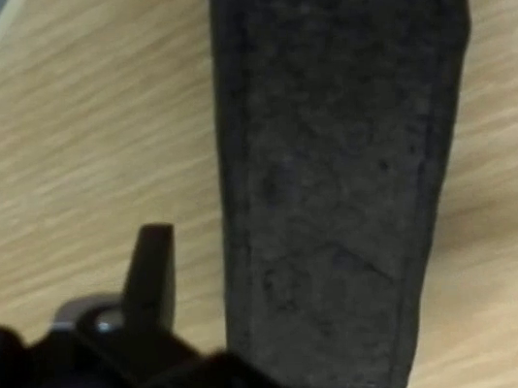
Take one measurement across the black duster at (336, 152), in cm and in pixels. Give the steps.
True span ≈ 5.0 cm
Opposite edges: (219, 157), (450, 149)
Span in the image = √((450 - 219)² + (157 - 149)²) = 231 px
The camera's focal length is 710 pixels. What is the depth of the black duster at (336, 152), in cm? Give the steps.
Distance from the camera = focal length · true span / span in the image = 710 · 5.0 / 231 = 15.4 cm
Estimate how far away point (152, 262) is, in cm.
13.5
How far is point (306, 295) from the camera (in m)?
0.178
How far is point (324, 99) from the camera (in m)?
0.145
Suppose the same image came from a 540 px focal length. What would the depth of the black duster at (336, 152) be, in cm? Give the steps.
Distance from the camera = focal length · true span / span in the image = 540 · 5.0 / 231 = 11.7 cm
